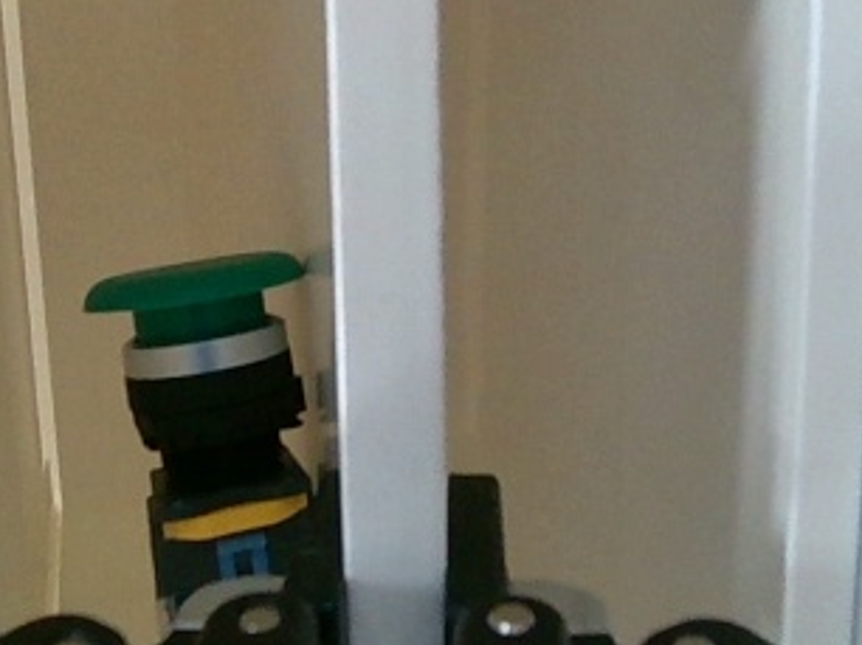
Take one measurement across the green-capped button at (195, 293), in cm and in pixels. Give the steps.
Physical span ≈ 1.3 cm
Opposite edges: (190, 264), (203, 339)
Span in the image = sqrt((203 - 190)^2 + (339 - 264)^2) = 76 px
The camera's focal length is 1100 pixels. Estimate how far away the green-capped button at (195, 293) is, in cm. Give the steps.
Distance = focal length * physical span / span in the image = 1100 * 1.3 / 76 = 18.8 cm
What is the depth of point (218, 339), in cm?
19.0
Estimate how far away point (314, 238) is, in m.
0.172
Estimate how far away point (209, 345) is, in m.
0.189
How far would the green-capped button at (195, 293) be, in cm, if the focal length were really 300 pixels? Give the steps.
Distance = focal length * physical span / span in the image = 300 * 1.3 / 76 = 5.1 cm
